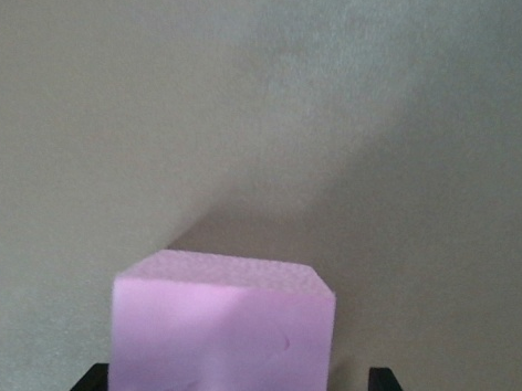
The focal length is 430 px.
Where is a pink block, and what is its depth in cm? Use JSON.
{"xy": [220, 338], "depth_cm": 11.4}
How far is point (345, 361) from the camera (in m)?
0.178
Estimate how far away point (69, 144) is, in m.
0.168
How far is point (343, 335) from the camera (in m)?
0.177
